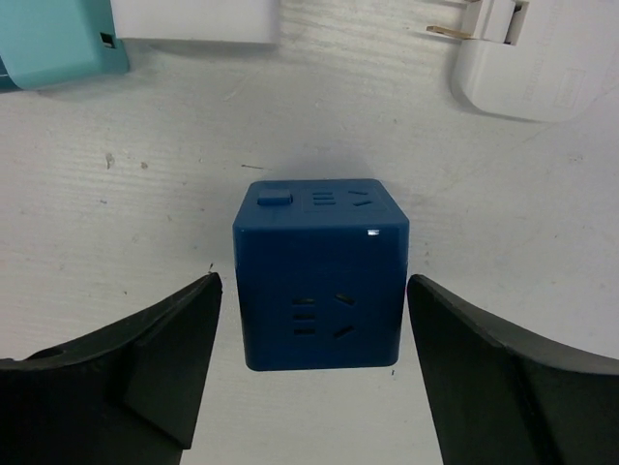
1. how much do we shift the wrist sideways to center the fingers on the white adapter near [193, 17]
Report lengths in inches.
Left: 1.5 in
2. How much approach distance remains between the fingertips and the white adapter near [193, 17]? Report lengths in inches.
2.0 in
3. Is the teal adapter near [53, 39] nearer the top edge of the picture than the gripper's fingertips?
Yes
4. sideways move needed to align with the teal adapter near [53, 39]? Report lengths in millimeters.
Left: 87 mm
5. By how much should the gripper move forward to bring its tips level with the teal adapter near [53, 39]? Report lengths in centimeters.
5.0 cm
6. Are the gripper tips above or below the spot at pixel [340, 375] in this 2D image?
Above
